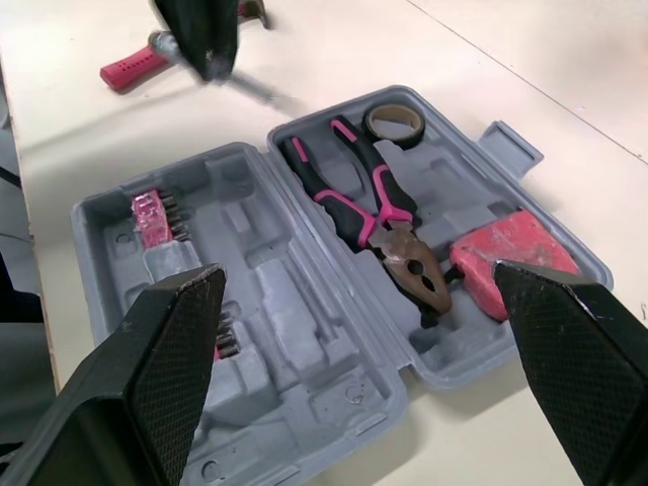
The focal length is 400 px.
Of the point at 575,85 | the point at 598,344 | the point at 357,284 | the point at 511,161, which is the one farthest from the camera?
the point at 575,85

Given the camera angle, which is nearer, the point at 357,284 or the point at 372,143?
the point at 357,284

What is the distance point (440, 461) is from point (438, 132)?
204mm

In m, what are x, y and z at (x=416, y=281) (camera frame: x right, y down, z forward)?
(0.049, 0.019, 0.207)

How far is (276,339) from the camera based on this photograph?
19.3 centimetres

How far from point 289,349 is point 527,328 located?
12.2 cm

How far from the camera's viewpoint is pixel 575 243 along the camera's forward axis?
21.2 cm

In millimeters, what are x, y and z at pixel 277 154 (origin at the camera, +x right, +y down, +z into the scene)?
(-30, -60, 258)

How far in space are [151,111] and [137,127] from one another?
0.02 metres

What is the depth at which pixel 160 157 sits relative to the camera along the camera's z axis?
288 mm

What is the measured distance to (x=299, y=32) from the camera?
1.239 ft

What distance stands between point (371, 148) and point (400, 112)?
51 millimetres

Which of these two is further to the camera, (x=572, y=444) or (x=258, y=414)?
(x=258, y=414)

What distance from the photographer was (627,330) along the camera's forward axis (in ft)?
0.21

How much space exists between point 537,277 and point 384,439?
4.99 inches

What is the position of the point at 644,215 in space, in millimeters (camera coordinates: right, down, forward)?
(203, -20, 246)

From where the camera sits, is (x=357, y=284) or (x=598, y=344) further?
(x=357, y=284)

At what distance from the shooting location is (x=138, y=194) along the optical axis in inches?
9.73

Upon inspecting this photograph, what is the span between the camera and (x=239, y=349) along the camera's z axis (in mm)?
193

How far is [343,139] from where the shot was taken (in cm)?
27.1

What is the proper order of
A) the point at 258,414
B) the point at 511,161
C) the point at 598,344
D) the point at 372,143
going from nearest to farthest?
the point at 598,344
the point at 258,414
the point at 511,161
the point at 372,143

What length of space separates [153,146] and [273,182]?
113 mm

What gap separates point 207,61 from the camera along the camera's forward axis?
194 mm
